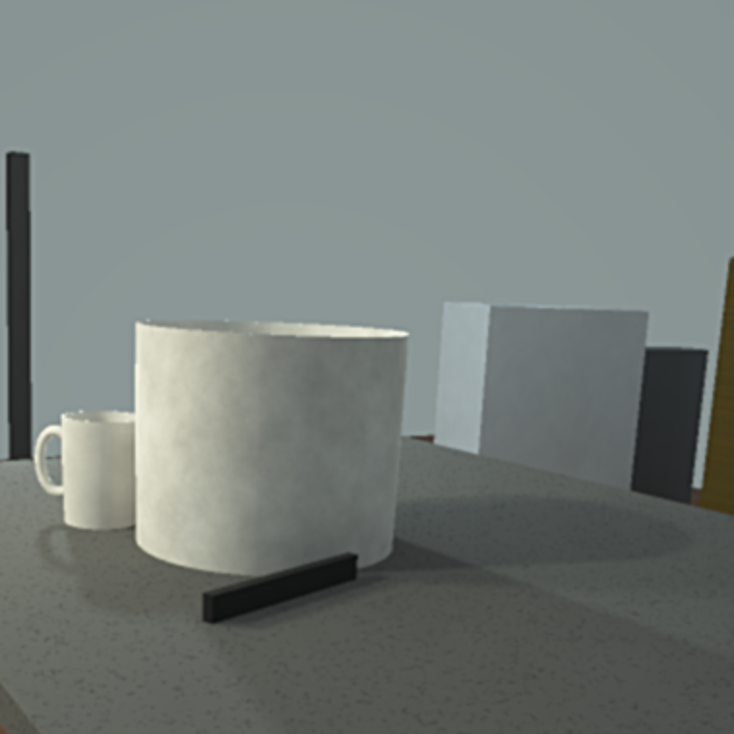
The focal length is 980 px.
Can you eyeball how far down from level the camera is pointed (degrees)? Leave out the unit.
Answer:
4
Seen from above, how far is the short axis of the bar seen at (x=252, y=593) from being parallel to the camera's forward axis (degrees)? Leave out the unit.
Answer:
53
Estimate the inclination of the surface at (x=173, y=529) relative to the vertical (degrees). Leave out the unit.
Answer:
1
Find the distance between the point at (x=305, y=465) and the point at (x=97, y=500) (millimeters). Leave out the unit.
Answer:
234
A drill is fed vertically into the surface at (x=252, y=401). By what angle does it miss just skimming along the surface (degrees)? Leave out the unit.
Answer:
1
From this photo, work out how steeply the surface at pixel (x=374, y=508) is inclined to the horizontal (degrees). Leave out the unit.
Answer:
89
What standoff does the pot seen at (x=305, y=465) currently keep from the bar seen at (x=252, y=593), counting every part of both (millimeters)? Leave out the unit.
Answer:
13
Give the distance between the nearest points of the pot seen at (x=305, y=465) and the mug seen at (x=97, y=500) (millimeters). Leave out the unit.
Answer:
7
